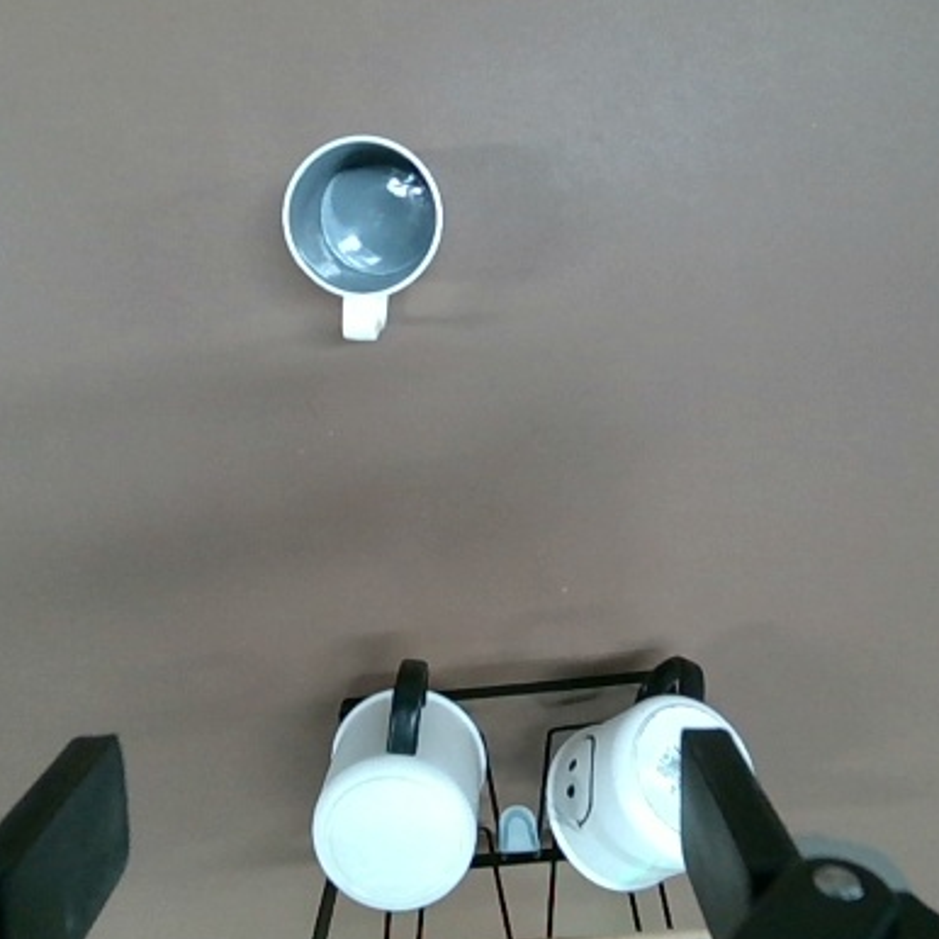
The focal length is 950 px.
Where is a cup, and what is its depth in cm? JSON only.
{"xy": [407, 752], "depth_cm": 50.6}
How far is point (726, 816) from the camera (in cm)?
12.1
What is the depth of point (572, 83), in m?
0.559
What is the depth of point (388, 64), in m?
0.559
